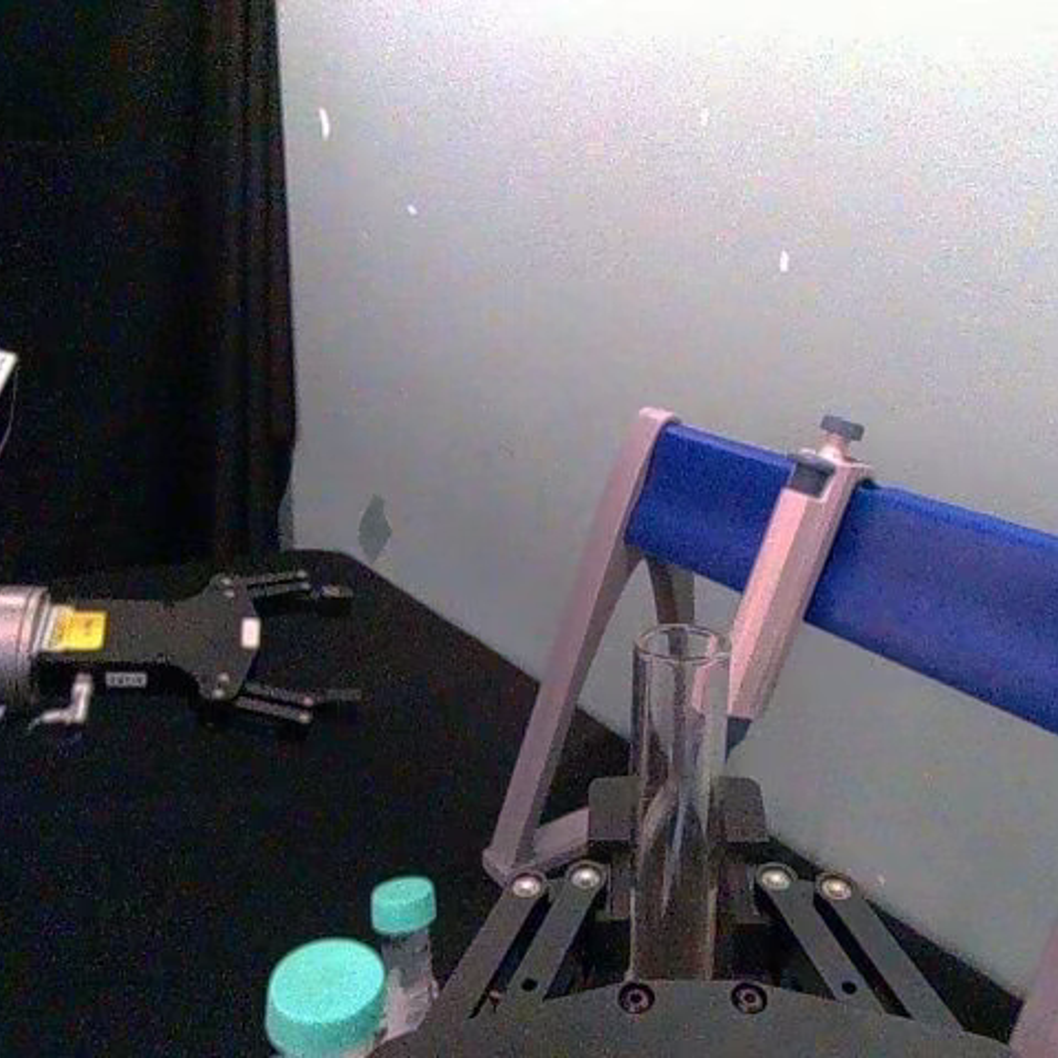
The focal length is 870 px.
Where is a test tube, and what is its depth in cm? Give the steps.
Position in the image: (679, 847)
Opposite edges: (639, 800), (718, 802)
Span in pixels = sqrt((718 - 639)^2 + (802 - 800)^2) = 79 px
Physical span ≈ 1.3 cm
Depth = focal length * physical span / span in pixels = 870 * 1.3 / 79 = 14.3 cm
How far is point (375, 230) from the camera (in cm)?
85.1
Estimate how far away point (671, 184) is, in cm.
57.3
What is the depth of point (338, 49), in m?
0.860
